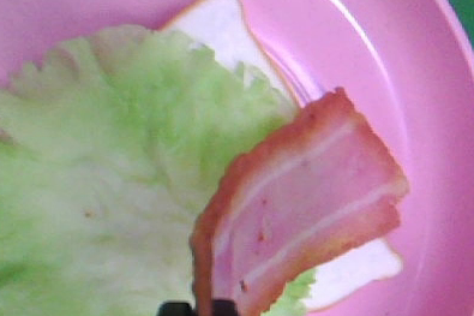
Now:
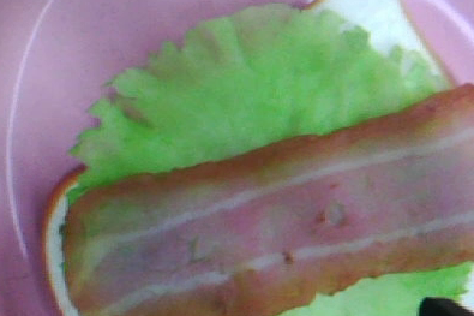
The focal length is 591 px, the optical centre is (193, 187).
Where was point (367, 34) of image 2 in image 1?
[214, 52]
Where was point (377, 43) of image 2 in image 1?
[223, 60]
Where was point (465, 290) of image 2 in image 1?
[313, 280]
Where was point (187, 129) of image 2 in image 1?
[50, 145]
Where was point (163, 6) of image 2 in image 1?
[25, 29]
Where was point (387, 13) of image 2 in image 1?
[232, 33]
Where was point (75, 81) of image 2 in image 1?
out of view
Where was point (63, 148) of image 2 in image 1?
out of view
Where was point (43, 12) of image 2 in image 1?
out of view
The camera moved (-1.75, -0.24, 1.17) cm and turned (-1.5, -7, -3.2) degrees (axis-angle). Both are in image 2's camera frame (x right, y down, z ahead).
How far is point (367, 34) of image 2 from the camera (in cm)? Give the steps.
In image 1: (214, 52)
Lens distortion: small
Corrected for the turn = (214, 52) rotated by (1.5, 7, 3.2) degrees = (295, 37)
Disparity in x = 295 - 367 = -72 px
Pixels from centre = 295 - 193 = 102 px
Depth = (focal length · move right - pixels from centre · move ahead) / disparity = (591 · (-1.75) - 102 · 1.17) / (-72) = (-1034.25 - 119.34) / (-72) = -1153.59 / (-72) = 16.0 cm
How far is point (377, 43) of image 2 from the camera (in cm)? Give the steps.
In image 1: (223, 60)
Lens distortion: small
Corrected for the turn = (223, 60) rotated by (1.5, 7, 3.2) degrees = (304, 46)
Disparity in x = 304 - 377 = -73 px
Pixels from centre = 304 - 193 = 111 px
Depth = (focal length · move right - pixels from centre · move ahead) / disparity = (591 · (-1.75) - 111 · 1.17) / (-73) = (-1034.25 - 129.87) / (-73) = -1164.12 / (-73) = 15.9 cm
